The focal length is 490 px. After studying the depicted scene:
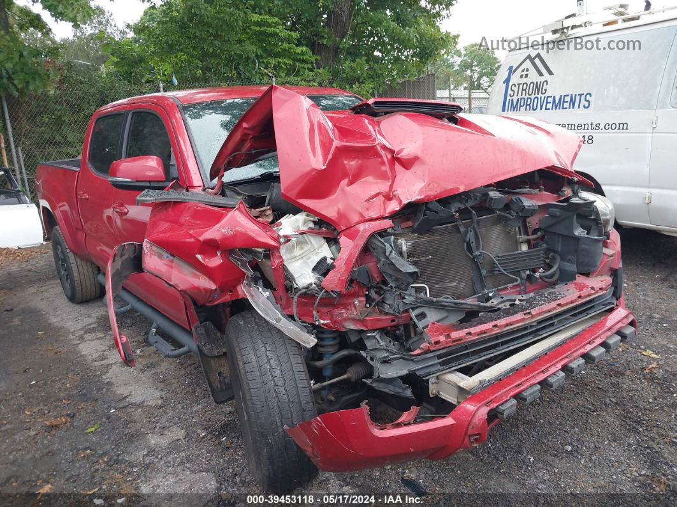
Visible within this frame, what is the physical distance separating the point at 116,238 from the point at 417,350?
2551 millimetres

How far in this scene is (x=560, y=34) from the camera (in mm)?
5430

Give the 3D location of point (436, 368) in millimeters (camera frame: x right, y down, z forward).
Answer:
(429, 503, 2135)

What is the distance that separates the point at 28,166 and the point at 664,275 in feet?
33.2

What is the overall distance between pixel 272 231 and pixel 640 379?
8.59ft

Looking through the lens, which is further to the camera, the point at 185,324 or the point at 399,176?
the point at 185,324

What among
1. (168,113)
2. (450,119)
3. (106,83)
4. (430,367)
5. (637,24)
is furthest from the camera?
(106,83)

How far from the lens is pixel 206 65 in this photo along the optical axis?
30.2 ft

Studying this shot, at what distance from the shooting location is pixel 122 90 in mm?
9492

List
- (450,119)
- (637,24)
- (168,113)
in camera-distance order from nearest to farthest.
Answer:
(450,119)
(168,113)
(637,24)

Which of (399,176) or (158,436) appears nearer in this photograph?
(399,176)

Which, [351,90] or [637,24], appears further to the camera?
[351,90]

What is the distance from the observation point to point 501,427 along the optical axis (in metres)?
2.79

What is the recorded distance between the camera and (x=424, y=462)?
2.59m

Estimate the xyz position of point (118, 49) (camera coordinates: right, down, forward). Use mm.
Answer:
(-4361, -4039, 9703)

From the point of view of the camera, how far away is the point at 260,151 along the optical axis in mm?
2812

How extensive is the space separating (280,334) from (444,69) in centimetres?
1540

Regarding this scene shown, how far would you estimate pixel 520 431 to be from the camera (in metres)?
2.75

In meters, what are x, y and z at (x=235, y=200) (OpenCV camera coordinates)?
(-0.51, -0.26, 2.42)

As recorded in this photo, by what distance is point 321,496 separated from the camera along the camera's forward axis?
2381 mm

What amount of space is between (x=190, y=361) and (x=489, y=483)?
2352 millimetres

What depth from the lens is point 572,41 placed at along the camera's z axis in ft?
17.4

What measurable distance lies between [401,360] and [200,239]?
3.43 ft
